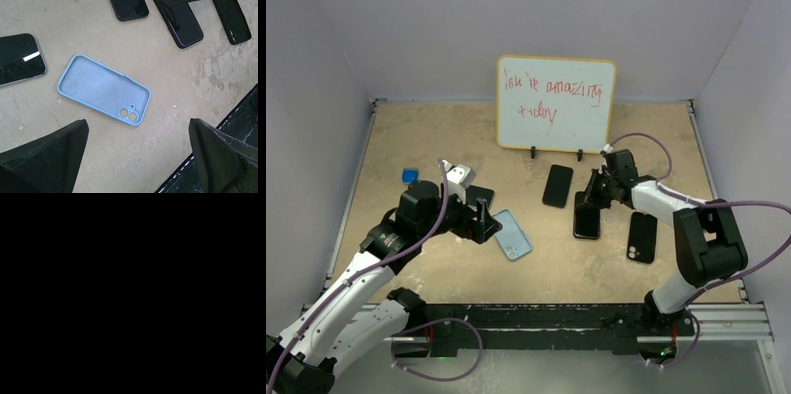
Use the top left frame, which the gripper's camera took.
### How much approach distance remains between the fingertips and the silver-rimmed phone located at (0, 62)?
Still 5.0 inches.

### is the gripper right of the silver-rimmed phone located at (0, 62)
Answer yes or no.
Yes

